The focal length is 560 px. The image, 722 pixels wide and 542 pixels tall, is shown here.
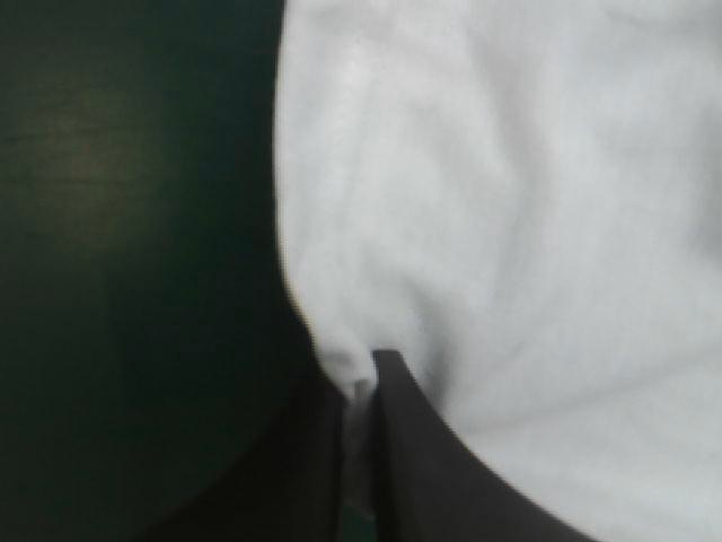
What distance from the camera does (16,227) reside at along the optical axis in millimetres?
102

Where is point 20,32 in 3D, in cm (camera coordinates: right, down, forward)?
(-5.4, -3.4, 9.1)

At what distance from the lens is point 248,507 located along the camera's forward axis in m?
0.065

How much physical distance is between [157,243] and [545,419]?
3.49 inches

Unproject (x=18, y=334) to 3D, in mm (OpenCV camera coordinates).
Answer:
(-66, 18, 110)

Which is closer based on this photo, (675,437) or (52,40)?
(52,40)

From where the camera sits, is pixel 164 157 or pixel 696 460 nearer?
pixel 164 157

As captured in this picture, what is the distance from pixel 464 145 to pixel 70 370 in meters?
0.090

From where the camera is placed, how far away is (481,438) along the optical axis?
0.399ft

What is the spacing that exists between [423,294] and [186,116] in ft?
0.179

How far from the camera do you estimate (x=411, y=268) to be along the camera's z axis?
4.26 inches

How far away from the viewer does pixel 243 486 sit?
7.0 cm

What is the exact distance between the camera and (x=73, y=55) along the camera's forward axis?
3.64 inches

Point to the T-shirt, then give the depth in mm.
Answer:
(508, 203), 109 mm

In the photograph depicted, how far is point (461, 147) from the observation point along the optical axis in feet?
0.350

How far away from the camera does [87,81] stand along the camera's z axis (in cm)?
9.4

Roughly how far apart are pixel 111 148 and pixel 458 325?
0.073 metres
